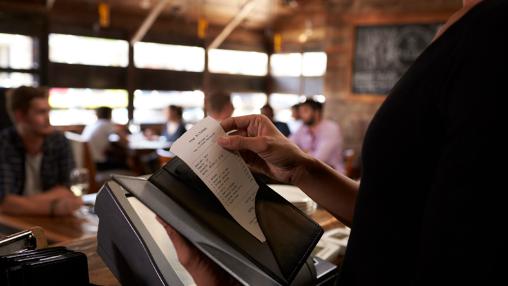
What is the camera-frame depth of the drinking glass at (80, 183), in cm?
186.6
